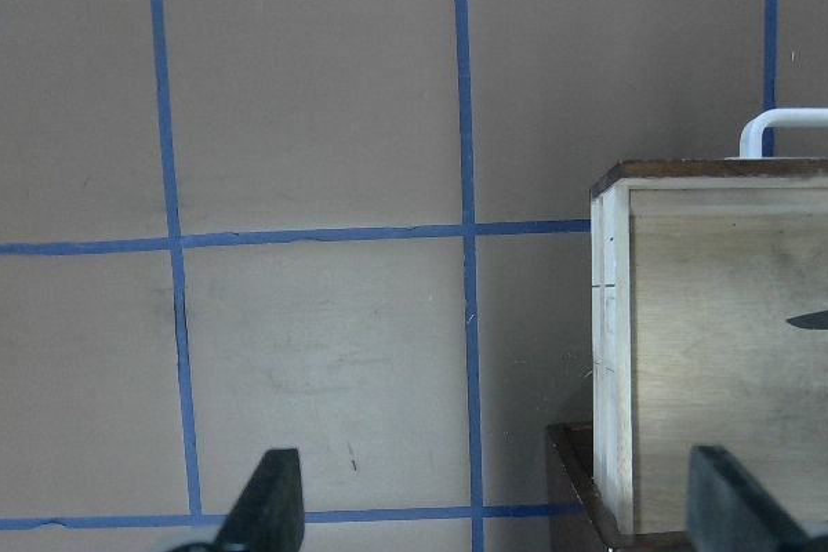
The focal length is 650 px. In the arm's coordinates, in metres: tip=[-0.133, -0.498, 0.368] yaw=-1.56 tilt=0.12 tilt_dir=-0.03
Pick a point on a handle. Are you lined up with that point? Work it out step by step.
Handle: at (779, 116)
Where the gripper would land: (471, 305)
Offset right in the picture: about 0.174 m
Offset up in the picture: about 0.122 m
Picture right, in the arm's axes = (cos(yaw), sin(yaw)) = (cos(-1.56), sin(-1.56)) = (0.011, -1.000)
Picture up, in the arm's axes = (-sin(yaw), cos(yaw)) = (1.000, 0.011)
Move = offset right * picture right + offset up * picture up = 0.174 * (0.011, -1.000) + 0.122 * (1.000, 0.011) = (0.124, -0.173) m
Target = tip + move = (-0.133, -0.498) + (0.124, -0.173) = (-0.009, -0.671) m
Distance to move = sqrt(0.124^2 + (-0.173)^2) = 0.213 m
Lined up (within 0.02 m)? 0.213 >= 0.02, so no
